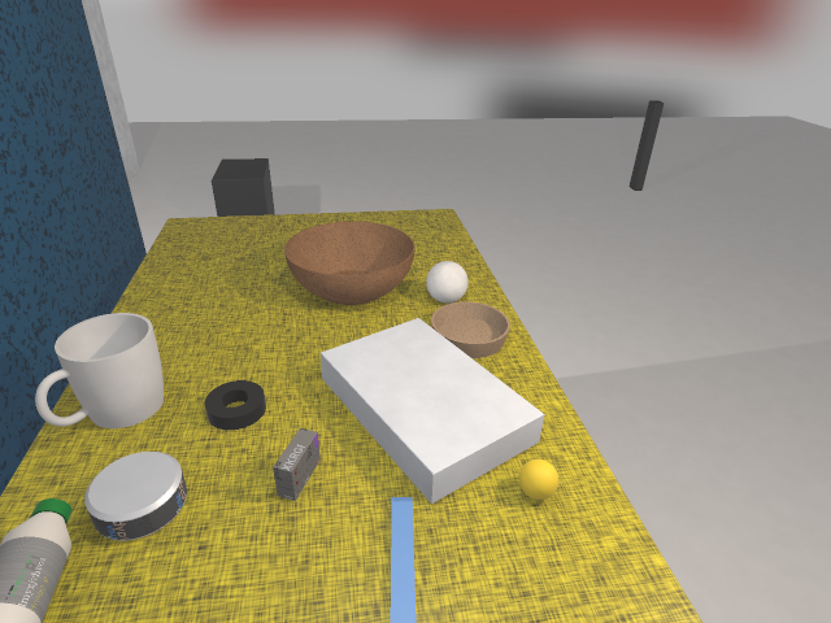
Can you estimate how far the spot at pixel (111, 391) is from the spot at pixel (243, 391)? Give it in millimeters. ~142 mm.
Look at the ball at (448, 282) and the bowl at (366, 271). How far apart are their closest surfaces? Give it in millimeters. ~30 mm.
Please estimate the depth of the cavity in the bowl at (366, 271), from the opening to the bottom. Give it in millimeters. ~75 mm.
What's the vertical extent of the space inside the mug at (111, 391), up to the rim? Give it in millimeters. ~94 mm.
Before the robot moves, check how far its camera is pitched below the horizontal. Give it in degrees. ~31 degrees.
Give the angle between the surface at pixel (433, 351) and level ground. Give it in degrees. ~0 degrees.
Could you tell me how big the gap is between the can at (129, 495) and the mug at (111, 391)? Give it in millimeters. ~79 mm.
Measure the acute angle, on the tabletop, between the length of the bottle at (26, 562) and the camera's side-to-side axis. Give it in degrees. ~80 degrees.
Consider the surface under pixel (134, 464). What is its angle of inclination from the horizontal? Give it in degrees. ~0 degrees.
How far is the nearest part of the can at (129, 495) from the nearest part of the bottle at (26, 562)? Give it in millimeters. ~12 mm.
